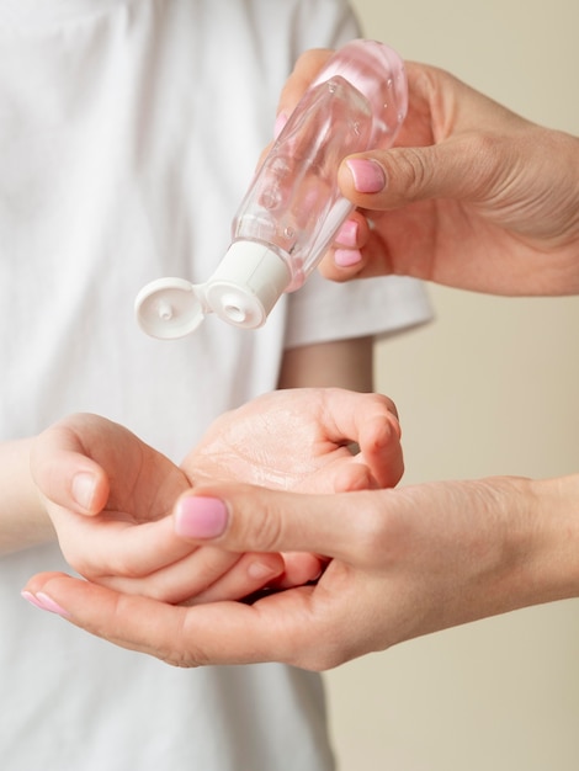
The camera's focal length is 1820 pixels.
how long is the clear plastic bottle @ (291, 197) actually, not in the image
Approximately 11.2 cm.

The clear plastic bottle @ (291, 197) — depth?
The clear plastic bottle @ (291, 197) sits about 56.5 cm away.

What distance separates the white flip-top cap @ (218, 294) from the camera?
I'd estimate 53.6 cm.

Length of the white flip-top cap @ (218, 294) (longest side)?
Looks like 4.7 cm.

